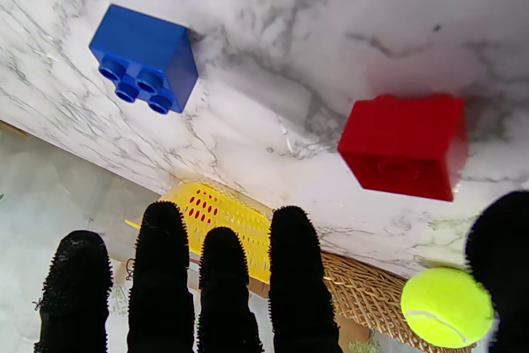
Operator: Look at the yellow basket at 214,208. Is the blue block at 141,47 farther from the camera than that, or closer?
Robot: closer
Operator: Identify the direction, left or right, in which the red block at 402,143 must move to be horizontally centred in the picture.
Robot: left
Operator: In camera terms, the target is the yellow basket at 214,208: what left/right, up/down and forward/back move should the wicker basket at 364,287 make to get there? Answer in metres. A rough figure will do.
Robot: left: 0.18 metres, up: 0.09 metres and back: 0.07 metres
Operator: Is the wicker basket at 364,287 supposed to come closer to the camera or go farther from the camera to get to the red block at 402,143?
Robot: closer
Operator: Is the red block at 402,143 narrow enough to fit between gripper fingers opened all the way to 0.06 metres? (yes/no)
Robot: yes
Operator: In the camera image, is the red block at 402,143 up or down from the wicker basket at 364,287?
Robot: up
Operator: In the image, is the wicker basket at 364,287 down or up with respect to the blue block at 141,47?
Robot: down
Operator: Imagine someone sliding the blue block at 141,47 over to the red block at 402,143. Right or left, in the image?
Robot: right
